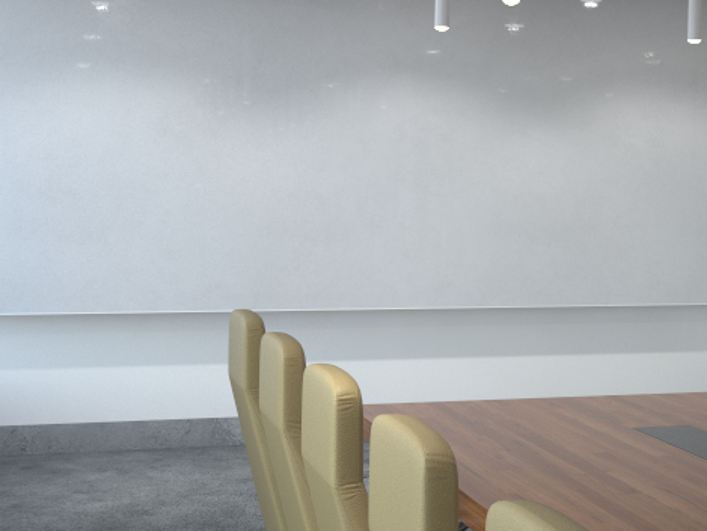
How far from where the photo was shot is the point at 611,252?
1009 cm

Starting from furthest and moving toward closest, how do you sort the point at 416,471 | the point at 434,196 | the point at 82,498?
the point at 434,196 > the point at 82,498 > the point at 416,471

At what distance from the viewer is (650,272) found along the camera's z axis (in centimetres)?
1018

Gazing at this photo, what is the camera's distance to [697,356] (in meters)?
10.5

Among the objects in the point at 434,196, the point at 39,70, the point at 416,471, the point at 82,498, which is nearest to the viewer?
the point at 416,471

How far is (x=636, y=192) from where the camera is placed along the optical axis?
10106 mm

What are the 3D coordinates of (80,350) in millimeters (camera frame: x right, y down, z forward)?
(-1876, 583, 9494)

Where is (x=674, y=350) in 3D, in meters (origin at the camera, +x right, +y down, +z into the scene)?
(2.55, 0.68, 10.49)

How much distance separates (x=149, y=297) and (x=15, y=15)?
2092 mm

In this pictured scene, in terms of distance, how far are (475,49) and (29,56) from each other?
3.13 m

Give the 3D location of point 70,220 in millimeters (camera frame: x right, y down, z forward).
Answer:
(-1904, -306, 9223)

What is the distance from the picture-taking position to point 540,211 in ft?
32.6

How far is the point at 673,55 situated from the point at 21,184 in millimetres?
4888

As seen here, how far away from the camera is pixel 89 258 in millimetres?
9269

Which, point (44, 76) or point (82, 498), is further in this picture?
point (44, 76)

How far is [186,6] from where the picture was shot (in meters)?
9.29

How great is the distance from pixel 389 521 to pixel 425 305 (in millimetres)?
7062

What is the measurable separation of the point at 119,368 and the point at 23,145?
1.68 m

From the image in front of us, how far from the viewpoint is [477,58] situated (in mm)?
9769

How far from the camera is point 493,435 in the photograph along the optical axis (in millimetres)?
5338

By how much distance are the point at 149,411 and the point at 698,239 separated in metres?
4.33

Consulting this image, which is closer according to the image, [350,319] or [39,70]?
[39,70]
